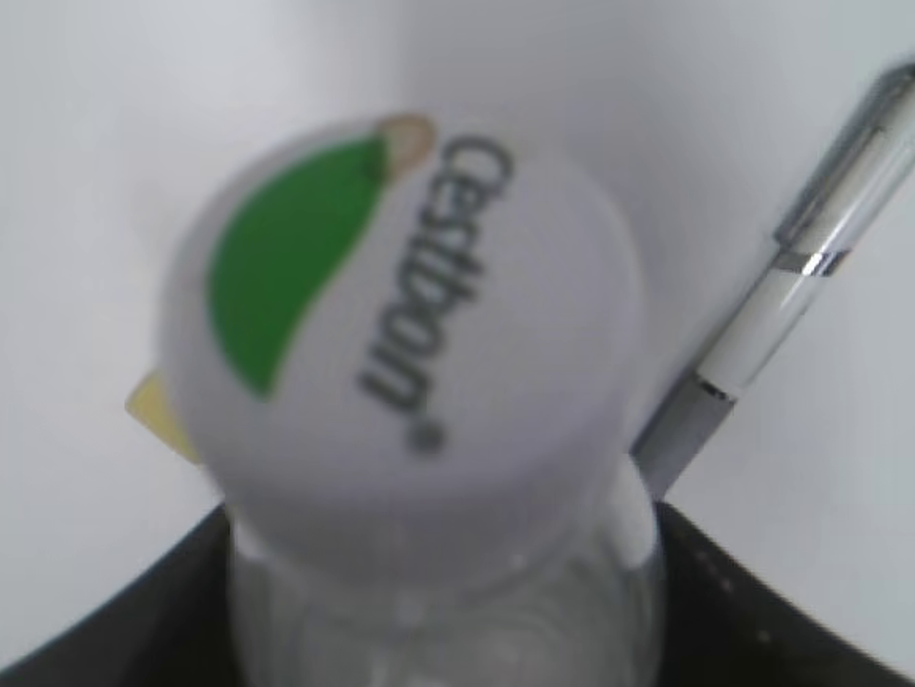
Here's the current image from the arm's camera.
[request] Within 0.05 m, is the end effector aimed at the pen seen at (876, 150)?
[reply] No.
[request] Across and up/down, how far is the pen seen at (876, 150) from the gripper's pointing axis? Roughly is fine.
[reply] Right 9 cm, up 5 cm.
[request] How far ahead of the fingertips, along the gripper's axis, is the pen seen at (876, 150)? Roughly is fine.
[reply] 6 cm.
